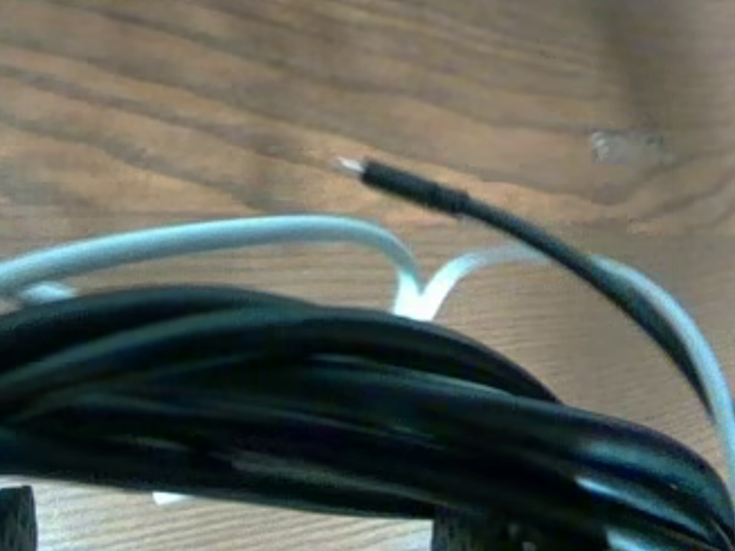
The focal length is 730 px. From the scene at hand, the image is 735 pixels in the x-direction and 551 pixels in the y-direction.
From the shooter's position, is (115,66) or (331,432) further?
(115,66)

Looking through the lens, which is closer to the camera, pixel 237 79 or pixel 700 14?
pixel 237 79

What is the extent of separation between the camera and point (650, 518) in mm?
90

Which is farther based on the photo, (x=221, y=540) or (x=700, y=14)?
(x=700, y=14)

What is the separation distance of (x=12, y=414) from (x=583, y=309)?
37.7 centimetres

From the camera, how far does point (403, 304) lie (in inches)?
12.79

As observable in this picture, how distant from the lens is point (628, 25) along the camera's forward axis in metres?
0.418

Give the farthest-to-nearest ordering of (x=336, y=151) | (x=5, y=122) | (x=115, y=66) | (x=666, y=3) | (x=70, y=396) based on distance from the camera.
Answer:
(x=666, y=3) → (x=336, y=151) → (x=115, y=66) → (x=5, y=122) → (x=70, y=396)

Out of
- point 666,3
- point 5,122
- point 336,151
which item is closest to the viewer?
point 5,122

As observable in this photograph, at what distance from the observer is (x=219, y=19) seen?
0.249m

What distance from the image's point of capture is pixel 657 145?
1.474ft

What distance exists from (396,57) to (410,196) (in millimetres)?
58

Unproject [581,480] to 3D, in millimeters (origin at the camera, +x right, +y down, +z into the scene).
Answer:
(23, 23, 86)

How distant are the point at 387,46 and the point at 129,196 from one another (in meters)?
0.130

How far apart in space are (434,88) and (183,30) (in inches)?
4.87

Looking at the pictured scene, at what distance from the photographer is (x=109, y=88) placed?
225 millimetres

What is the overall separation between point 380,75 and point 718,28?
28.0cm

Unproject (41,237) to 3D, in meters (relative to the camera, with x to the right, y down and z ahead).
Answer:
(-0.102, -0.012, 0.215)

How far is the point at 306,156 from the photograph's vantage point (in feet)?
0.923

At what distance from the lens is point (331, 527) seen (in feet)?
1.023

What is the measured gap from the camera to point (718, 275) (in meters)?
0.516

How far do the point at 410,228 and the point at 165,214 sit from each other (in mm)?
118

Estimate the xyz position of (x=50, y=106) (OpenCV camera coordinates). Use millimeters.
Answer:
(-98, -52, 212)
